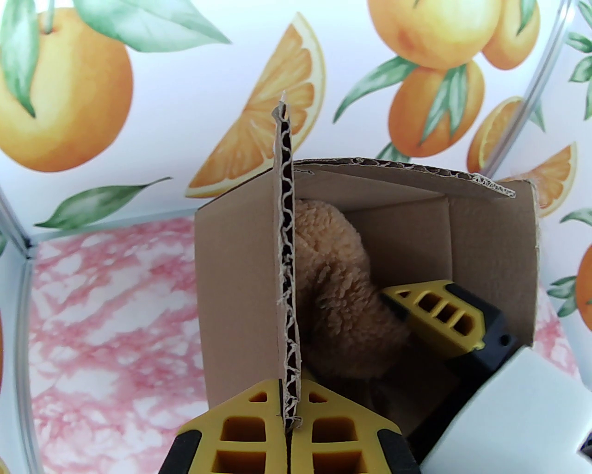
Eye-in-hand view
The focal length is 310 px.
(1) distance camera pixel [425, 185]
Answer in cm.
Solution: It's about 15.5 cm away.
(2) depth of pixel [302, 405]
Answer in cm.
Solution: Roughly 7.4 cm.
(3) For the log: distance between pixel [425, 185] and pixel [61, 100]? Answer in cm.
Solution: 46.6 cm or so.
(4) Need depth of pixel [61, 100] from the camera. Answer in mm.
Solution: 319 mm from the camera.
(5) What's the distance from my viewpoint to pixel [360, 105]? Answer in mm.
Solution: It's 502 mm away.
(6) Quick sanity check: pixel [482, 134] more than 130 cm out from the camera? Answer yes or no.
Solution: No.
